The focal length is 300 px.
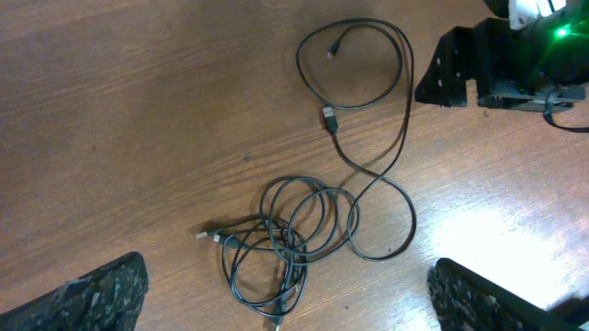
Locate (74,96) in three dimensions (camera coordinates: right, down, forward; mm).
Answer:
(-265, -84, 355)

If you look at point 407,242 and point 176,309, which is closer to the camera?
point 176,309

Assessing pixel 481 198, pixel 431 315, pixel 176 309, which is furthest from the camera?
pixel 481 198

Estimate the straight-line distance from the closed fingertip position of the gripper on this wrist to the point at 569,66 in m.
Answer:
0.250

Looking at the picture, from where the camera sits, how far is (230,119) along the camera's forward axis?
0.375 meters

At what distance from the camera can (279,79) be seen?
39.1cm

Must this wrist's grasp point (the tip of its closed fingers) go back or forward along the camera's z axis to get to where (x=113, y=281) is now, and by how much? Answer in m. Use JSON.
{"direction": "back", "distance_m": 0.018}

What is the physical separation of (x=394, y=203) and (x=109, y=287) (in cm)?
35.8

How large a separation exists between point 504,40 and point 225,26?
31.6 centimetres

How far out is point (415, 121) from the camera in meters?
0.407

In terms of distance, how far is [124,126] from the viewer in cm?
35.7

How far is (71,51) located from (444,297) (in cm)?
45.7

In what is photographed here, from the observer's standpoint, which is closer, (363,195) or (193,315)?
(193,315)

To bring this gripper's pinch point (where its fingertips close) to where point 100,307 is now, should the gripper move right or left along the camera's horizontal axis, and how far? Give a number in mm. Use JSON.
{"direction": "left", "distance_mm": 47}

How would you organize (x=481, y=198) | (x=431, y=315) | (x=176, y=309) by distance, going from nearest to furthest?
(x=176, y=309)
(x=431, y=315)
(x=481, y=198)

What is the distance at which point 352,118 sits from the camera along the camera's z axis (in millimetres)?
397

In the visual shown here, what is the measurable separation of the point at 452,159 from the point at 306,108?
210mm

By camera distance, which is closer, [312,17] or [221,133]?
[221,133]

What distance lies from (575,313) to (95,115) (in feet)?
2.183

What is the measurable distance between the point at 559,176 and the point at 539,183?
3.4cm

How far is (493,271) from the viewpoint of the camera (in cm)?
39.0

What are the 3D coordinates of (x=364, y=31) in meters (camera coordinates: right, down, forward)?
(0.098, -0.189, 0.419)

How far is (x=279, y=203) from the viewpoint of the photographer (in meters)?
0.367

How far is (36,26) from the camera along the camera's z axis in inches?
14.24

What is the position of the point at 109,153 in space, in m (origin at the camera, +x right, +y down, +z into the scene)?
(-0.220, -0.015, 0.350)

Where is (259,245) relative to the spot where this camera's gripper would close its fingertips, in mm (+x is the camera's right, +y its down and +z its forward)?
(-42, 61, 262)

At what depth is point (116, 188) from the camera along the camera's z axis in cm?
34.5
